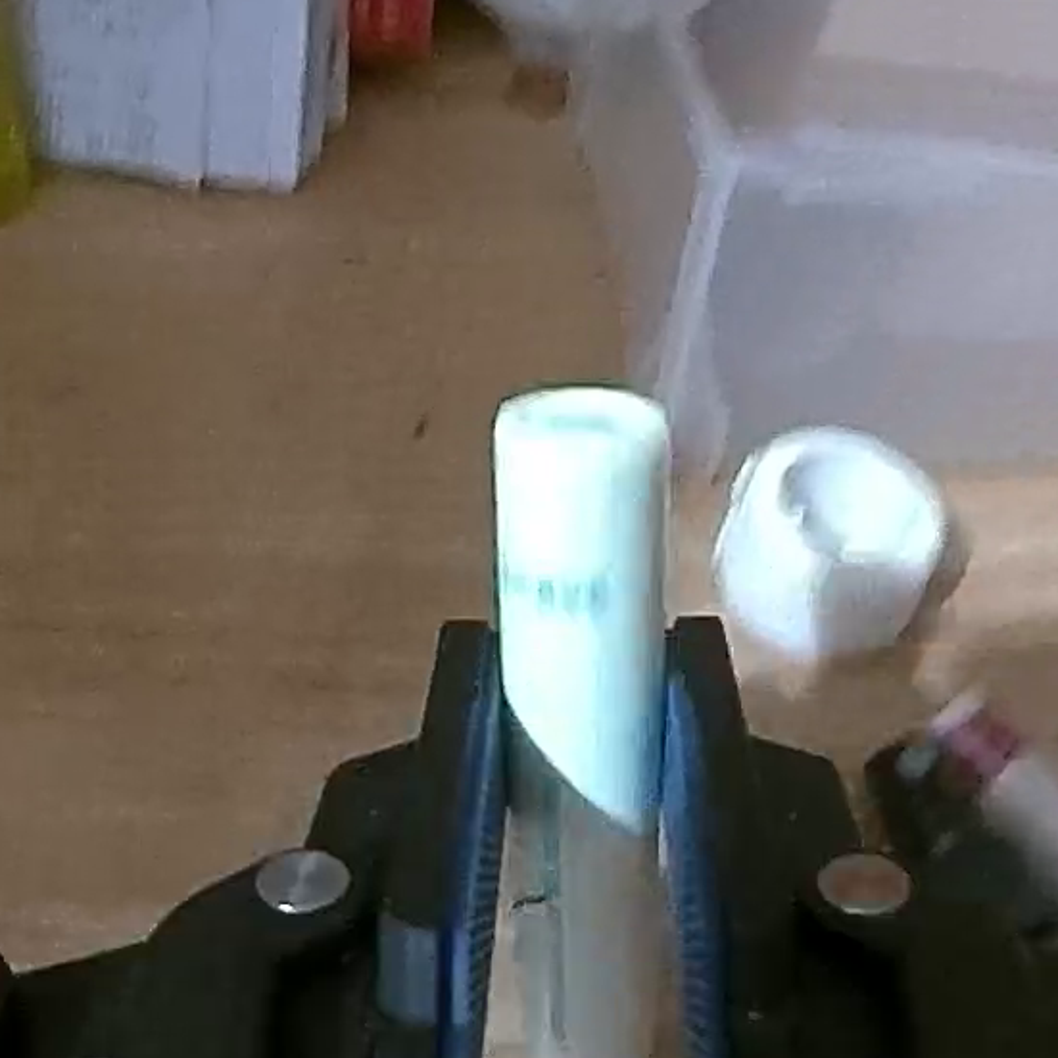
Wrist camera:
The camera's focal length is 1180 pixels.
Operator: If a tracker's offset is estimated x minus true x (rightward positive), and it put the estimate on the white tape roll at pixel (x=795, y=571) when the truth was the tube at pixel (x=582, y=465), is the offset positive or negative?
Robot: positive
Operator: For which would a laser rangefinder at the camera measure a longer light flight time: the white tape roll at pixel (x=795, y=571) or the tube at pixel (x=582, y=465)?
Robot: the white tape roll
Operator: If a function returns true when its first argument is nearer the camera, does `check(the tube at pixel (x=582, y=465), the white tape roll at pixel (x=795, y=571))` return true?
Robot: yes
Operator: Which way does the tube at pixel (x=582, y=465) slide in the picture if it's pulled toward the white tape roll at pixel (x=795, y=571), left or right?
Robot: right
